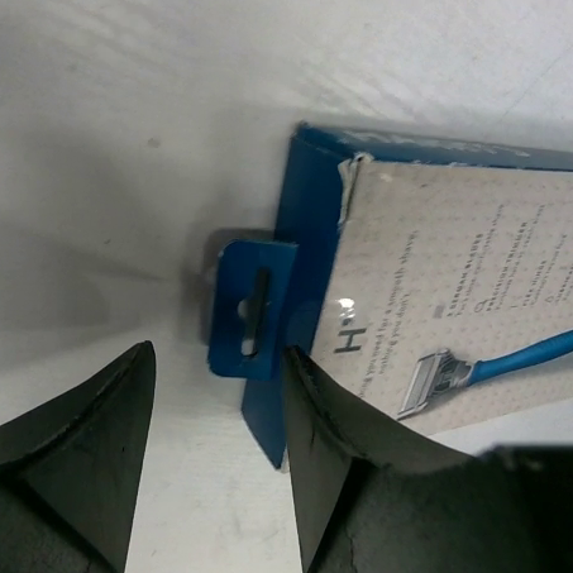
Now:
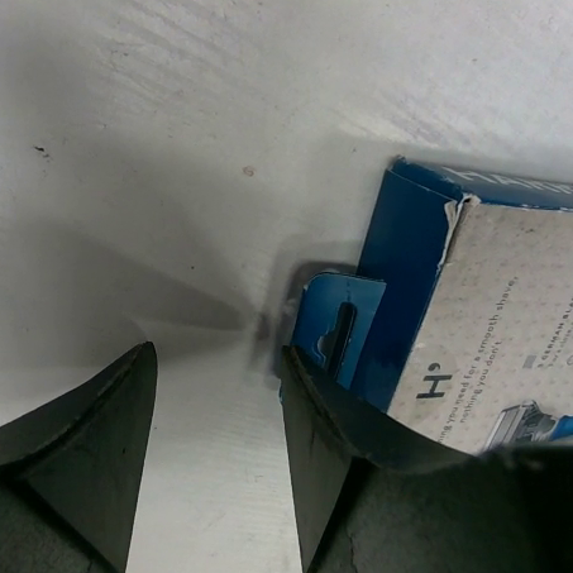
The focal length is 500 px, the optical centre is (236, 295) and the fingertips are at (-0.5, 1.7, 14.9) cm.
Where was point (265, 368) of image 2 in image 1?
[193, 337]
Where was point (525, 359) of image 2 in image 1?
[434, 310]
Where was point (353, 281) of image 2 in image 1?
[266, 245]
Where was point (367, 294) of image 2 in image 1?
[280, 257]
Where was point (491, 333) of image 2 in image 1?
[398, 286]
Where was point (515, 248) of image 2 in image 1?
[411, 203]
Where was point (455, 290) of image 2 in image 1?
[359, 246]
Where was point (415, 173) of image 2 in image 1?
[317, 138]
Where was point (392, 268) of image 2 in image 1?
[303, 231]
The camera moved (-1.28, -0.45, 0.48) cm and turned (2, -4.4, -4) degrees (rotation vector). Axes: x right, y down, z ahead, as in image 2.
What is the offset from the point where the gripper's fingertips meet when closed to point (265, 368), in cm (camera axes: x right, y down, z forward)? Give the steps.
Same point in image 1: (193, 337)
Lens distortion: small
With the camera's turn undone = (193, 337) rotated by (-2, 4.4, 4) degrees = (228, 353)
Parallax in x = 228 - 265 = -37 px
Pixels from centre = 228 - 236 = -8 px
Depth = (focal length * move right - pixels from centre * move ahead) / parallax = (500 * (-1.28) - (-8) * 0.48) / (-37) = (-640 - (-3.84)) / (-37) = -636.16 / (-37) = 17.2 cm
Right of the camera = (x - centre x) * depth / focal length = (265 - 236) * 17.2 / 500 = 1.0 cm
Down from the camera = (y - centre y) * depth / focal length = (368 - 295) * 17.2 / 500 = 2.5 cm
From the fingertips = (right, down, depth) - fingertips = (1.0, 2.5, 17.2) - (-0.5, 1.7, 14.9) = (1.5, 0.8, 2.3) cm
Between the fingers? no
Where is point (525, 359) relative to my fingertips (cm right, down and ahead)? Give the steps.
Same point in image 1: (434, 310)
Lens distortion: small
With the camera's turn undone = (434, 310) rotated by (-2, 4.4, 4) degrees = (478, 344)
Parallax in x = 478 - 525 = -47 px
Pixels from centre = 478 - 236 = 242 px
Depth = (focal length * move right - pixels from centre * move ahead) / parallax = (500 * (-1.28) - 242 * 0.48) / (-47) = (-640 - 116.16) / (-47) = -756.16 / (-47) = 16.1 cm
Right of the camera = (x - centre x) * depth / focal length = (525 - 236) * 16.1 / 500 = 9.3 cm
Down from the camera = (y - centre y) * depth / focal length = (359 - 295) * 16.1 / 500 = 2.1 cm
From the fingertips = (right, down, depth) - fingertips = (9.3, 2.1, 16.1) - (-0.5, 1.7, 14.9) = (9.8, 0.4, 1.2) cm
Between the fingers? no
